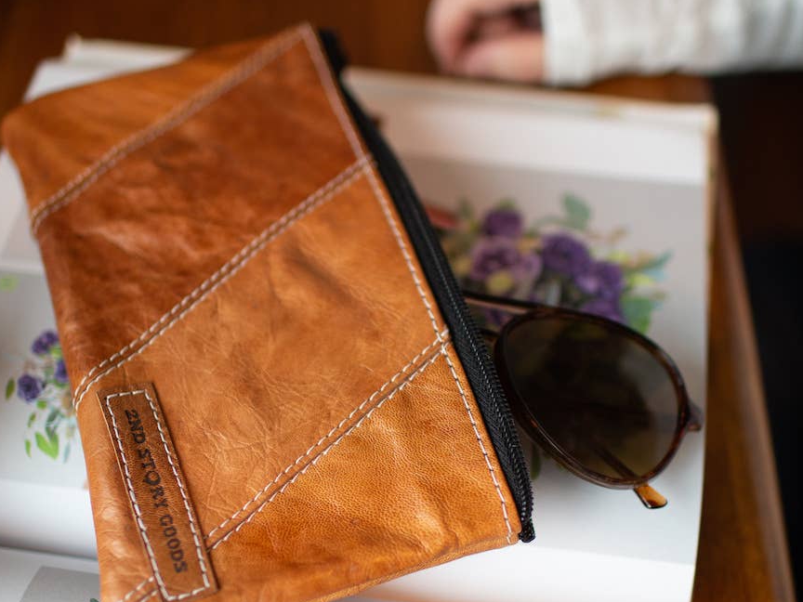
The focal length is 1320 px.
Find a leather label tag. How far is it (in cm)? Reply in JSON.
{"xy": [157, 492], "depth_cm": 43.9}
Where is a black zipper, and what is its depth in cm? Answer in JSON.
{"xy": [448, 304], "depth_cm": 46.6}
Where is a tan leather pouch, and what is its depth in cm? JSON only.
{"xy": [256, 346], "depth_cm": 46.3}
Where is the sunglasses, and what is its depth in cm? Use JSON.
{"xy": [588, 390], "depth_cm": 50.0}
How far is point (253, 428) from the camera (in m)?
0.448
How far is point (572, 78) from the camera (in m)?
0.611
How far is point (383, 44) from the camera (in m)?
0.631
